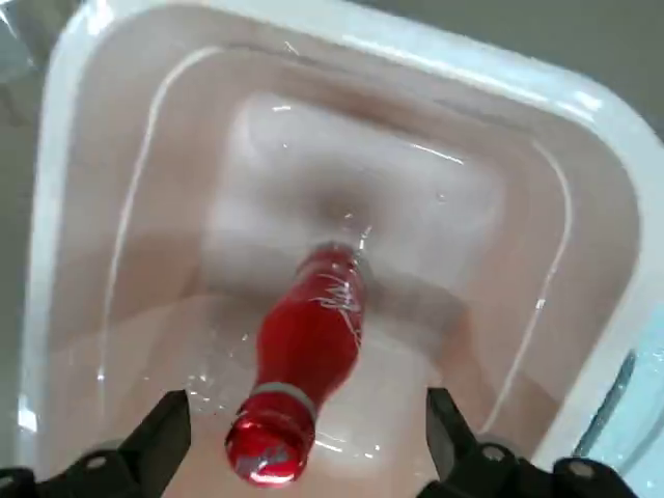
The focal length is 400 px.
Seen from the camera, pixel <71, 263> lies at a depth of 18.0 centimetres.
In camera coordinates, pixel <446, 370> has a depth of 29.2 centimetres.
The distance from pixel <146, 300> to pixel <121, 85> is 13.8 centimetres.
The real-world distance between pixel <506, 169> and pixel <446, 370> is approximately 14.7 centimetres.
